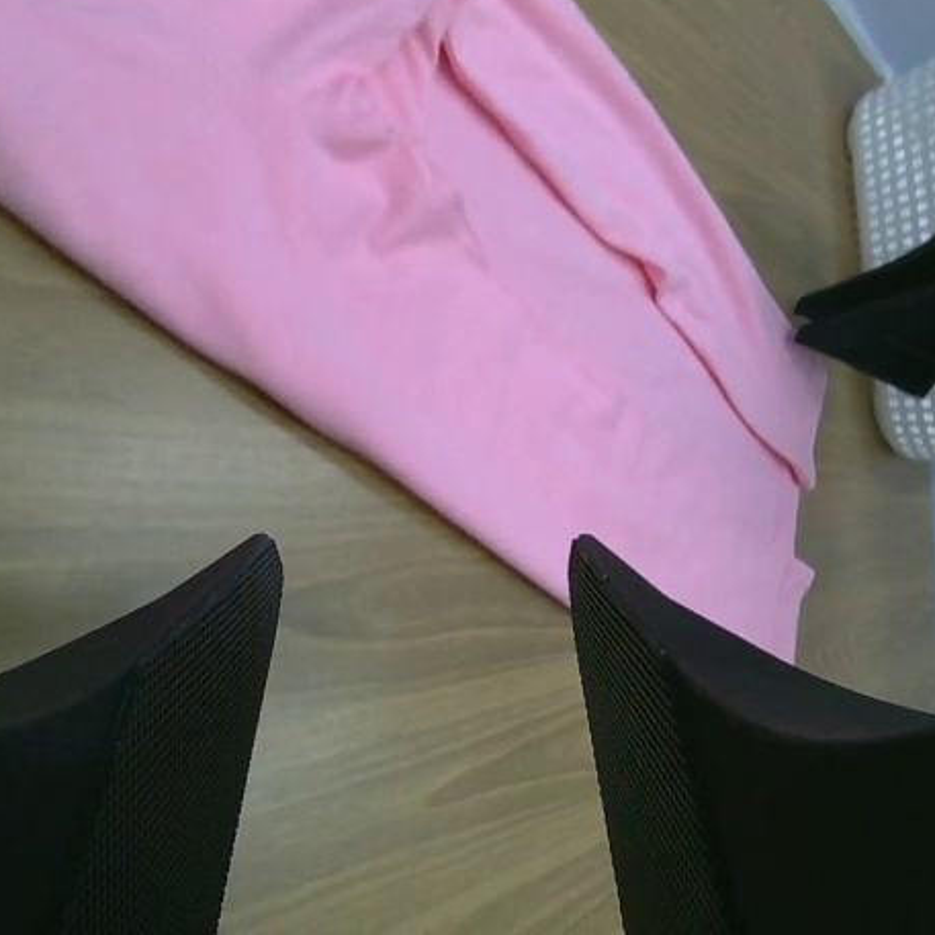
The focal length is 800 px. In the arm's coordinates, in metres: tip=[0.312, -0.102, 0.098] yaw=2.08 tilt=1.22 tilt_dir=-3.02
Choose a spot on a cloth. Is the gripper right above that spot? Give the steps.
Cloth: pixel (377, 176)
Spot straight below the gripper: (191, 556)
Offset right in the picture ≈ 0.056 m
Offset up in the picture ≈ 0.127 m
Picture right, in the arm's axes = (cos(yaw), sin(yaw)) = (cos(2.08), sin(2.08)) = (-0.487, 0.873)
Picture up, in the arm's axes = (-sin(yaw), cos(yaw)) = (-0.873, -0.487)
Move = offset right × picture right + offset up × picture up = 0.056 × (-0.487, 0.873) + 0.127 × (-0.873, -0.487) = (-0.138, -0.013) m
New position = tip + move = (0.312, -0.102) + (-0.138, -0.013) = (0.174, -0.115) m
Length of the move = √((-0.138)² + (-0.013)²) = 0.139 m
Lined up (within 0.02 m)? 0.139 ≥ 0.02, so no
